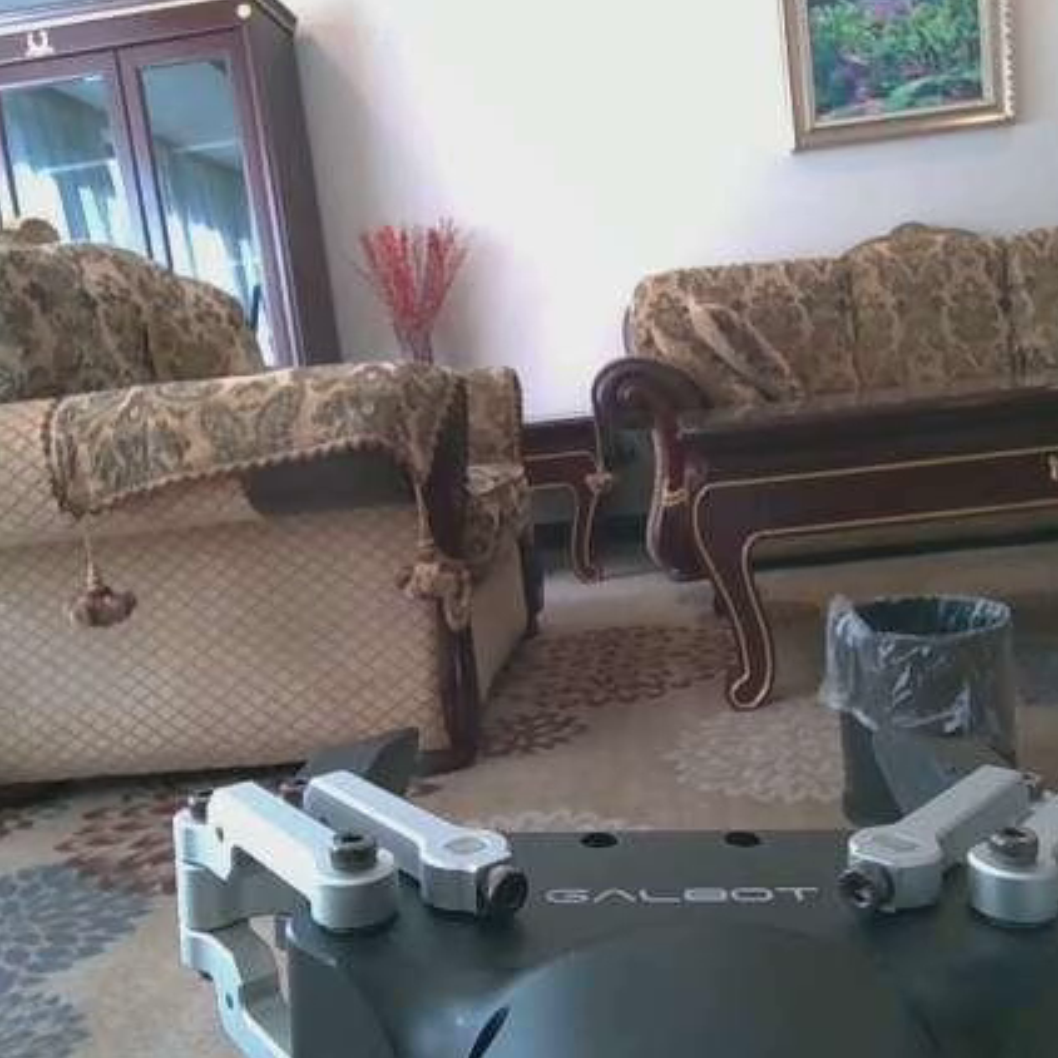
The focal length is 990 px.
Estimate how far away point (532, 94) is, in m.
3.65
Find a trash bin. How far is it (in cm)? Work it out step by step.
Position in the image: (921, 683)
Endpoints: (838, 712), (1014, 712)
Size in the image = 1014 - 838 = 176 px
Real size: about 20.6 cm
Depth = focal length * real size / size in the image = 990 * 20.6 / 176 = 115.9 cm
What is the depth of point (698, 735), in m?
1.66
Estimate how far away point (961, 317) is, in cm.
335.0
